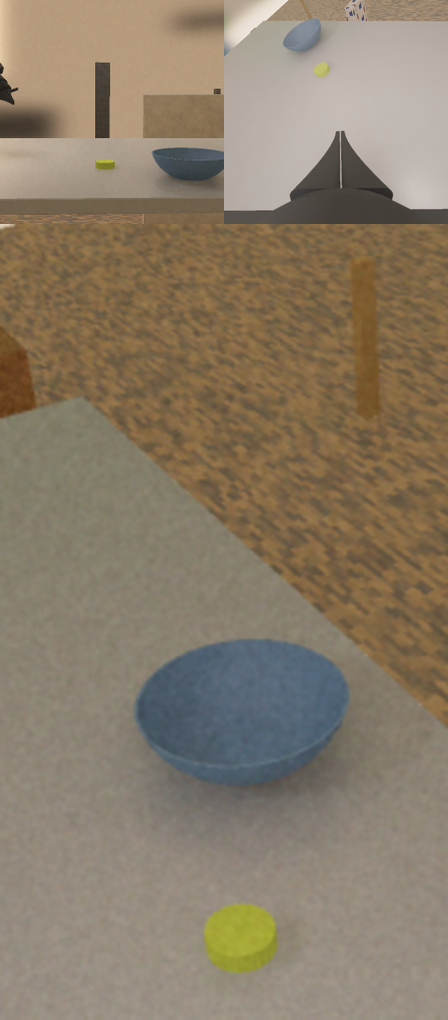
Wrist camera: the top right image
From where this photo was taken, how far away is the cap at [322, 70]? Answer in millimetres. 409 millimetres, roughly.
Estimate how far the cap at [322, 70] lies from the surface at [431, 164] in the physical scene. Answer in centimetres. Roughly 36 centimetres.
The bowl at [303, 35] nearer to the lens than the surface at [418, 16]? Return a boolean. true
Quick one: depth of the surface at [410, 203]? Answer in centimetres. Roughly 20 centimetres from the viewpoint.
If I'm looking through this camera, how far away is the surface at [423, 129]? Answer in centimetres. 24 centimetres or so.
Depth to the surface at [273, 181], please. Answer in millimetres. Looks like 314 millimetres.
